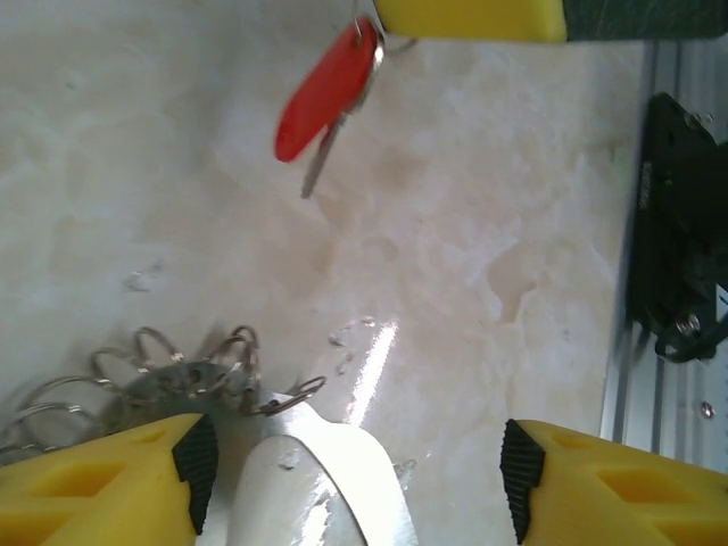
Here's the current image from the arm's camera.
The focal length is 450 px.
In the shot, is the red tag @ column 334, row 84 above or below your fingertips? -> above
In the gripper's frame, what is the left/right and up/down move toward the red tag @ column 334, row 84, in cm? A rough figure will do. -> 1cm left / 7cm up
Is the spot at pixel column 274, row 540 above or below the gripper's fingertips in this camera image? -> below
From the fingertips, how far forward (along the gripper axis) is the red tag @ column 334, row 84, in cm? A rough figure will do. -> around 5cm
